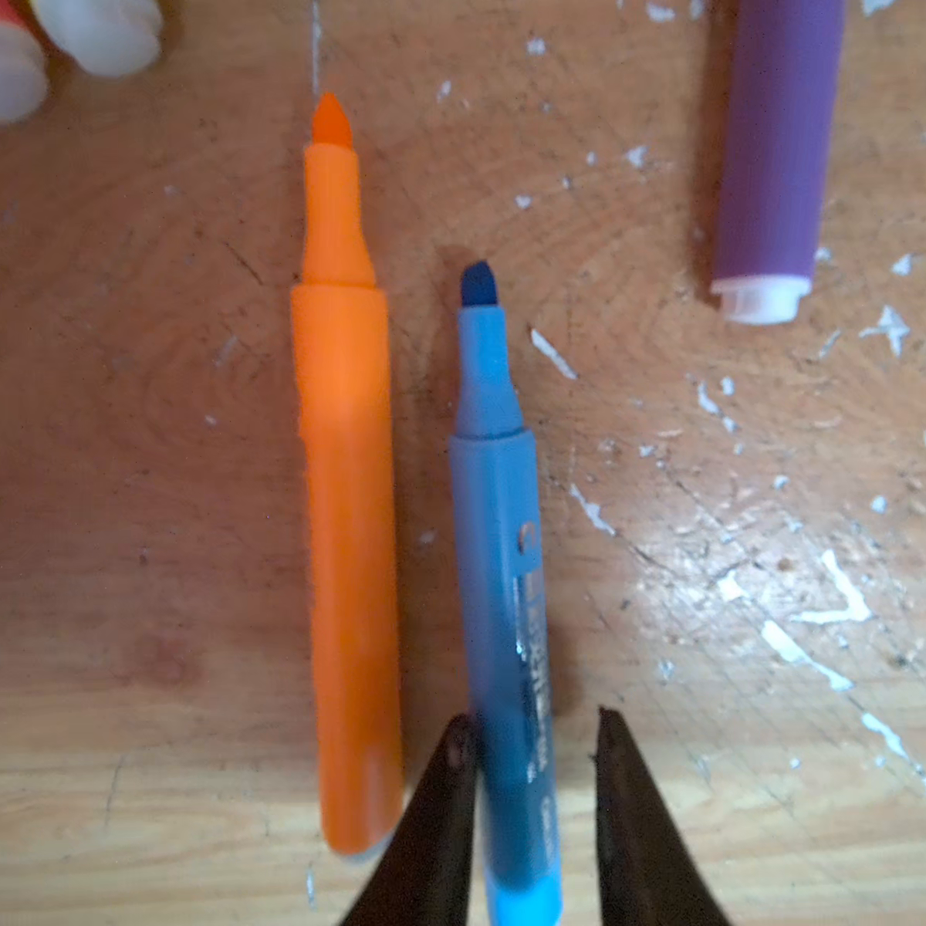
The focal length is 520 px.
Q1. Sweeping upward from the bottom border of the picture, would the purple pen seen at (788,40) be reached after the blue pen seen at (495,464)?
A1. yes

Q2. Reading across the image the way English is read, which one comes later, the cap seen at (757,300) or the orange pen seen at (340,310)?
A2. the cap

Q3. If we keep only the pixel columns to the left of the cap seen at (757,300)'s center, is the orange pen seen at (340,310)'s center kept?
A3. yes

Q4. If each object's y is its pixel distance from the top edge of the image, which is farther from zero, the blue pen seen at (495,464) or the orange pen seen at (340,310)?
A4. the blue pen

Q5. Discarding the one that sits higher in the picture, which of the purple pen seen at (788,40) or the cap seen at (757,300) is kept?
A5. the cap

